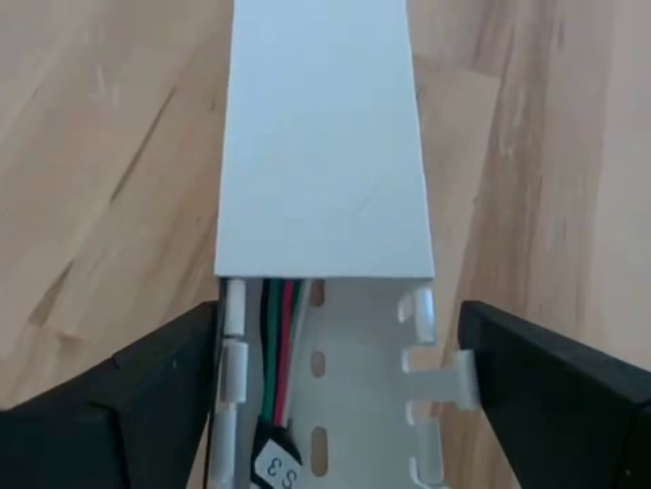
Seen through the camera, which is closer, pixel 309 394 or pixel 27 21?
pixel 309 394

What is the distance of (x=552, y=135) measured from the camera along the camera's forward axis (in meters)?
0.18

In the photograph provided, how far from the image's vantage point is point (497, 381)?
0.09 meters

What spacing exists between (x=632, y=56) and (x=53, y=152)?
0.24 m

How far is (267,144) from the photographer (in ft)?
0.34

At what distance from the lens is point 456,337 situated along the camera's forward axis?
0.15 metres

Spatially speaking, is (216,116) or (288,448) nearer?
(288,448)

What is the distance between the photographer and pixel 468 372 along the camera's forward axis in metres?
0.10

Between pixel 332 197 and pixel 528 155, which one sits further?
pixel 528 155

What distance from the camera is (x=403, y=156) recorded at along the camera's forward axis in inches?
4.15

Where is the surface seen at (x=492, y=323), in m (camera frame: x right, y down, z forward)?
(0.035, 0.017, 0.093)

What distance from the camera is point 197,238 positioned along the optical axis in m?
0.15

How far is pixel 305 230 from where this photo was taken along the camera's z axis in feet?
0.32

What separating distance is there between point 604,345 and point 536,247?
1.54 inches

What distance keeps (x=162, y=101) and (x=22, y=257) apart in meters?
0.08

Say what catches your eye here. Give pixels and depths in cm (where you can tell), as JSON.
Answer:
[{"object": "cables", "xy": [277, 326]}, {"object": "flat white cover", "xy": [323, 150], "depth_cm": 10.5}]

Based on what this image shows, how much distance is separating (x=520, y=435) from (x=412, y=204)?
0.05 meters

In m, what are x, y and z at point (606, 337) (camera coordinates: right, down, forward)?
(0.096, 0.032, 0.152)
